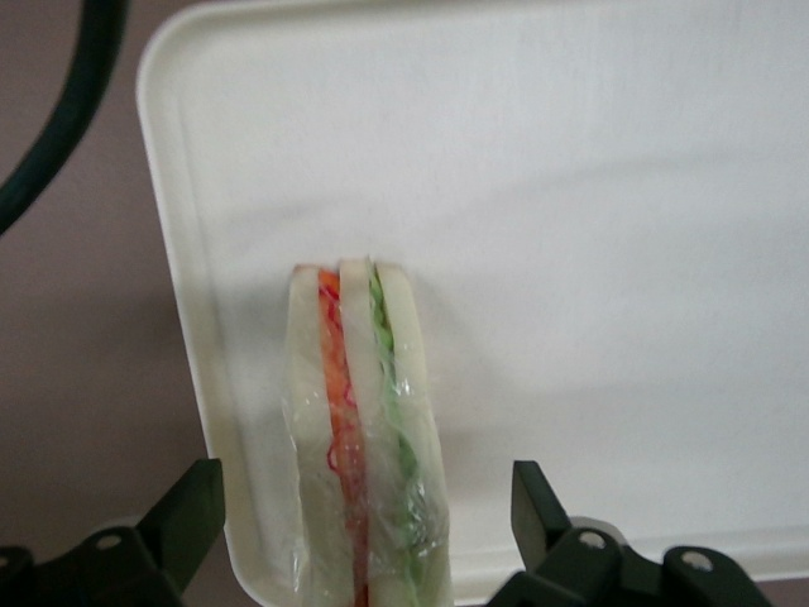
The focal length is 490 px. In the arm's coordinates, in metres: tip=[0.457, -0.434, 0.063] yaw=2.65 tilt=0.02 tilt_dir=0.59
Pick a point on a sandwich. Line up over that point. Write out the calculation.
Sandwich: at (360, 443)
Going straight down, the gripper lands at: (371, 467)
Error right in the image ≈ -0.003 m
Error up in the image ≈ 0.011 m
Image right, in the arm's axes = (cos(yaw), sin(yaw)) = (cos(2.65), sin(2.65)) = (-0.882, 0.472)
Image up, in the arm's axes = (-sin(yaw), cos(yaw)) = (-0.472, -0.882)
Move = error right × image right + error up × image up = -0.003 × (-0.882, 0.472) + 0.011 × (-0.472, -0.882) = (-0.003, -0.011) m
Goal = tip + move = (0.457, -0.434) + (-0.003, -0.011) = (0.454, -0.445) m
Distance to move = √((-0.003)² + (-0.011)²) = 0.011 m
Already lined up (within 0.02 m)? 0.011 < 0.02, so yes
